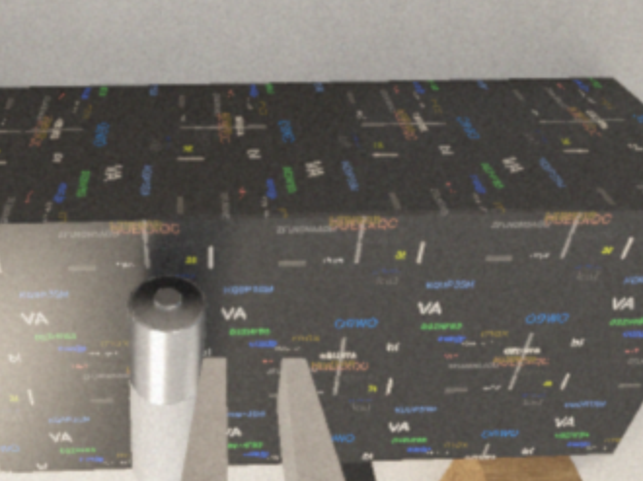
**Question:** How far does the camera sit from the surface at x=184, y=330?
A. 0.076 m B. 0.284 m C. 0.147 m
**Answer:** C

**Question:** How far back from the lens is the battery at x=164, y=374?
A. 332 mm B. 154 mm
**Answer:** B

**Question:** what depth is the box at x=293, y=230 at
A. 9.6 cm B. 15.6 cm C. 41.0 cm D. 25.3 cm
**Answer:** B

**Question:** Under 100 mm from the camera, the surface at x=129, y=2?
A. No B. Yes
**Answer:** A

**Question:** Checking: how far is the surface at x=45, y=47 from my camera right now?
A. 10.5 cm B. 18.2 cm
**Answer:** B

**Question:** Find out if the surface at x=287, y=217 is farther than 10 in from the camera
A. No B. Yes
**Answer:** A

